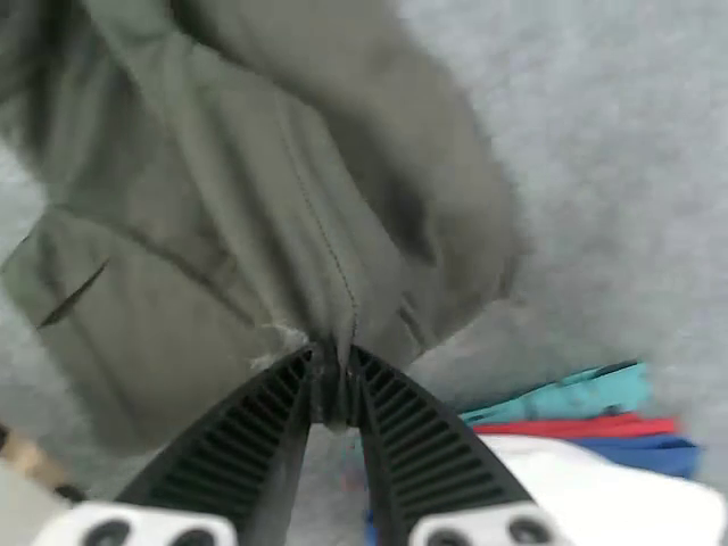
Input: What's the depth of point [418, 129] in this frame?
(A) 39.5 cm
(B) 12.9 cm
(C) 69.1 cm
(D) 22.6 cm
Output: D
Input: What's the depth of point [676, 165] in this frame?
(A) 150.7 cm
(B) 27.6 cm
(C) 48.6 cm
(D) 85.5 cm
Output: B
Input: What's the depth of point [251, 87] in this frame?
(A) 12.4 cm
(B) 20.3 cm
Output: B
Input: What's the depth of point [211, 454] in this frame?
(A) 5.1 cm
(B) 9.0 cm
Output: B
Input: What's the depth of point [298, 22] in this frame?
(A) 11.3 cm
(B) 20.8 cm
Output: B
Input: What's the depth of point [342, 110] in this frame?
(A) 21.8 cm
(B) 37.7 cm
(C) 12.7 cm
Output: A
